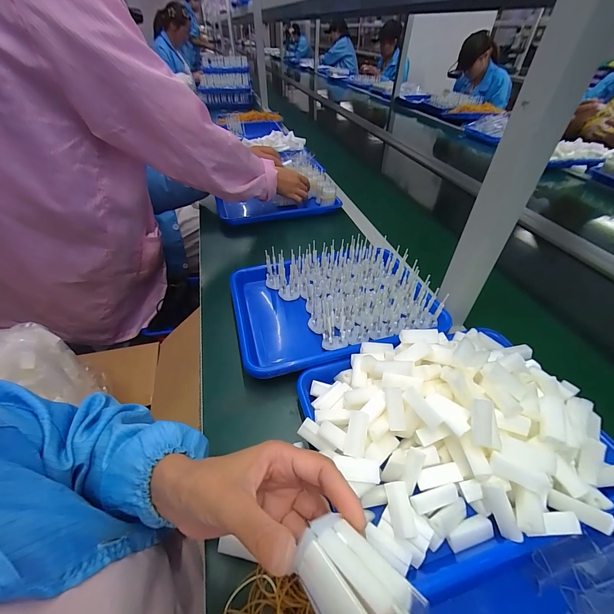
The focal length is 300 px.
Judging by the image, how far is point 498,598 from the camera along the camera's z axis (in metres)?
0.275

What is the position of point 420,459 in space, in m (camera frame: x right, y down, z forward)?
(0.119, 0.159, 0.310)

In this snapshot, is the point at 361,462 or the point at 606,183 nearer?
the point at 361,462

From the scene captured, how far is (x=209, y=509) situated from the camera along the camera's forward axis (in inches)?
7.39

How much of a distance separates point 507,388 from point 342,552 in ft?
0.834

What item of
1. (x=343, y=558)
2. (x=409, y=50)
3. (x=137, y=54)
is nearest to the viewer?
(x=343, y=558)

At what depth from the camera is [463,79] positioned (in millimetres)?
2046

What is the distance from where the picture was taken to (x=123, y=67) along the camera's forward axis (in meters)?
0.436

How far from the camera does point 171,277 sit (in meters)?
0.954

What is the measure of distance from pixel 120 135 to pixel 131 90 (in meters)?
0.081

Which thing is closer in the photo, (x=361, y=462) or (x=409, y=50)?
(x=361, y=462)

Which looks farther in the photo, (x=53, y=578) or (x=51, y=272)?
(x=51, y=272)

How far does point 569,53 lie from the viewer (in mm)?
269

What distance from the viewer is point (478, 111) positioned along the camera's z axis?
1577mm

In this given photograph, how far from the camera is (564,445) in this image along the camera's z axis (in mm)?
291

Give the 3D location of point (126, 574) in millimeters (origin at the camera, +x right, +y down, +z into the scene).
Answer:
(-146, 215, 239)

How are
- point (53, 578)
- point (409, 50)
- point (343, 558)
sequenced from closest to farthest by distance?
point (343, 558) < point (53, 578) < point (409, 50)

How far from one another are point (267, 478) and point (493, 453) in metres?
0.232

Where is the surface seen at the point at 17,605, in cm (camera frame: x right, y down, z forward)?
(-16.8, 17.4, 17.3)

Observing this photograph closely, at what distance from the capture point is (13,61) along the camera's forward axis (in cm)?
40.8

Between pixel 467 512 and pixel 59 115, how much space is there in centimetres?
78.1

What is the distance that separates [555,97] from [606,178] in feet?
3.536

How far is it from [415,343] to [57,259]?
70.5 centimetres
